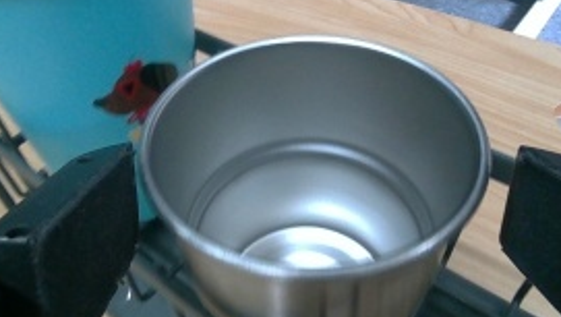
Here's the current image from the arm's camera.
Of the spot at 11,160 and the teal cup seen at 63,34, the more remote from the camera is the spot at 11,160.
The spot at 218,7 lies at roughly 16.3 inches from the camera.
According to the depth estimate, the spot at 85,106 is 5.3 inches from the camera.
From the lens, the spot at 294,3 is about 16.4 inches away.
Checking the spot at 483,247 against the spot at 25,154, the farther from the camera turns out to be the spot at 25,154.
